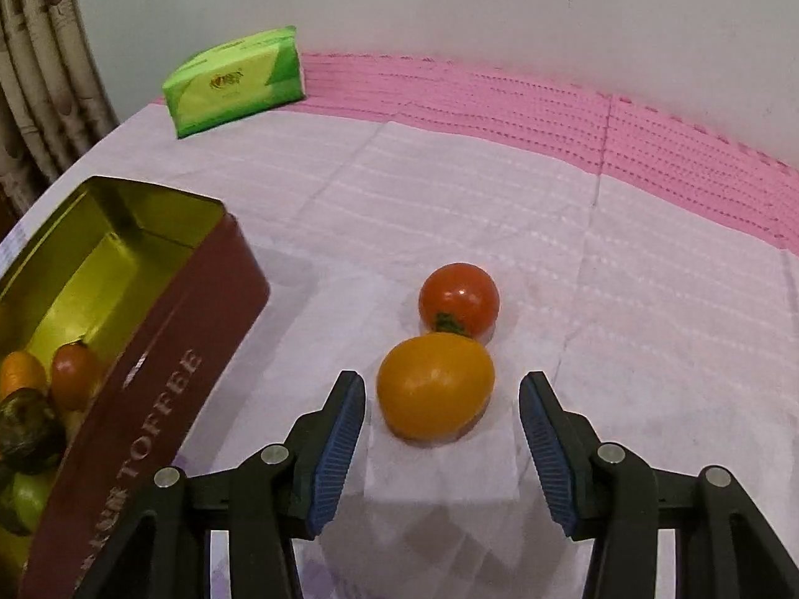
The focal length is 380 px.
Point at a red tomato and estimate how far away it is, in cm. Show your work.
Position in the image: (459, 299)
Opposite edges: (419, 290), (500, 309)
Span in the image = √((500 - 419)² + (309 - 290)²) = 83 px
Actual span ≈ 2.9 cm
Distance from the camera = focal length × actual span / span in the image = 380 × 2.9 / 83 = 13.3 cm
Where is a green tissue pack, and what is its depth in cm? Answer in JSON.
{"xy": [236, 74], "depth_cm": 25.3}
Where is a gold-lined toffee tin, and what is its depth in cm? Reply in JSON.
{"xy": [152, 357], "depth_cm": 9.8}
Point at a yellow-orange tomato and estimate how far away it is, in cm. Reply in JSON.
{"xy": [436, 386], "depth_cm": 10.8}
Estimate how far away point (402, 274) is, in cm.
16.8
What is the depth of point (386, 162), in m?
0.224
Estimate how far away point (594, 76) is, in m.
0.293
